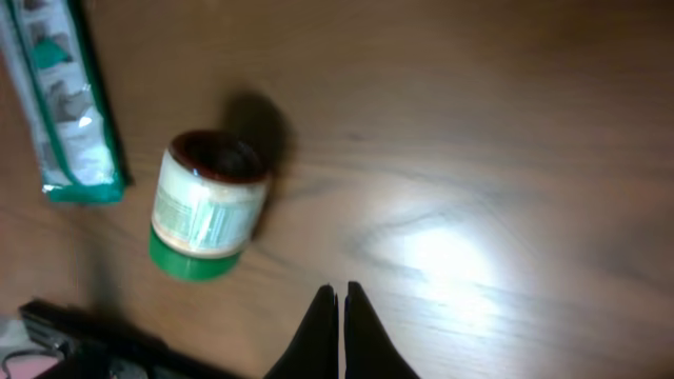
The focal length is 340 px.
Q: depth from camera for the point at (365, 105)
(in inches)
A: That's 8.0in.
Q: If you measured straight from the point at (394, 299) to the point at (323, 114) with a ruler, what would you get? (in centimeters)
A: The distance is about 13.3cm.
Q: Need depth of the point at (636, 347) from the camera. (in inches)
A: I'd say 6.9in.
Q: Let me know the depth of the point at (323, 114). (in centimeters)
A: Looks like 21.7cm.
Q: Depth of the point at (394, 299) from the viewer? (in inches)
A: Somewhere near 9.2in.
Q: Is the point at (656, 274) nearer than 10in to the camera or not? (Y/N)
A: Y
